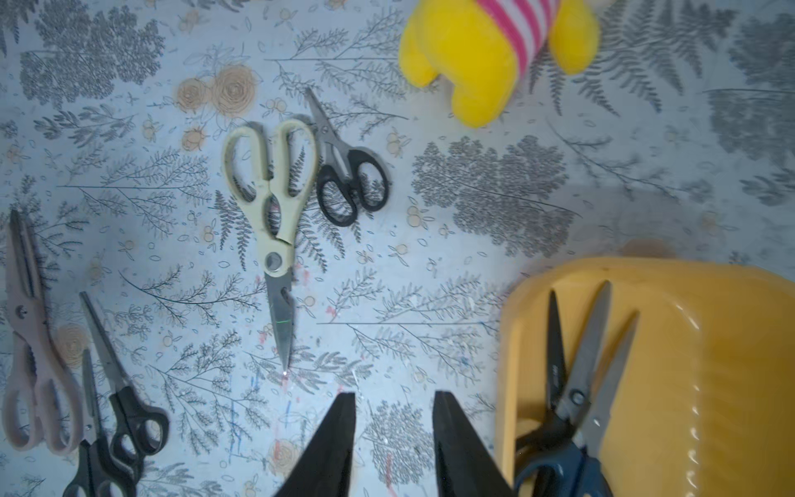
What's the distance between the gripper's fingertips and the dark blue scissors located at (x=556, y=451)? A rough figure will do.
About 153 mm.
Where's the yellow plush located at (x=476, y=42) relative to the claw, left or right?
Right.
How far does the yellow plush located at (x=476, y=42) lie from the point of view of this shot? A rough figure will do.
About 158 mm.
